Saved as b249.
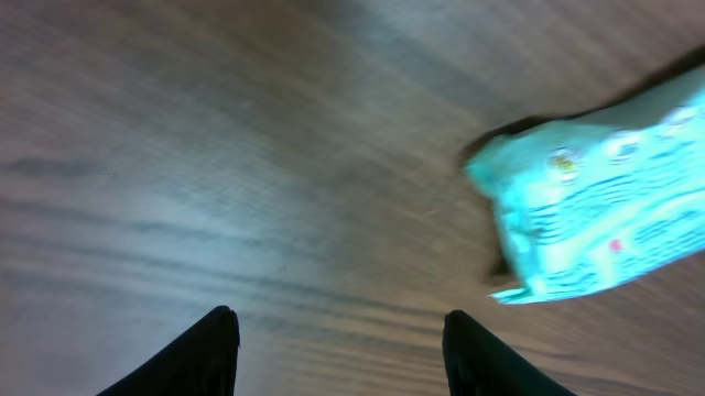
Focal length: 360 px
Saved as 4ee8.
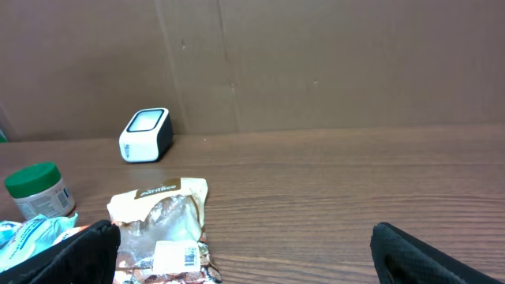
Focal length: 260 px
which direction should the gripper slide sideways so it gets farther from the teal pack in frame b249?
left
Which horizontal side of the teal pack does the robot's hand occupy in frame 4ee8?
right
